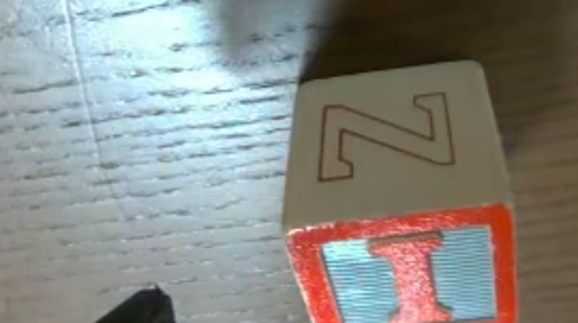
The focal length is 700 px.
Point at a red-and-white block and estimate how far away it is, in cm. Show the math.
Pixel: (399, 219)
Edge pixels: (283, 222), (508, 194)
Span in pixels = sqrt((508 - 283)**2 + (222 - 194)**2) = 227 px
Real span ~ 2.9 cm
Distance from the camera = focal length * real span / span in pixels = 700 * 2.9 / 227 = 8.9 cm
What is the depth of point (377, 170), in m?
0.093
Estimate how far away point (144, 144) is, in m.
0.117
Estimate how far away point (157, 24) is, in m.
0.103
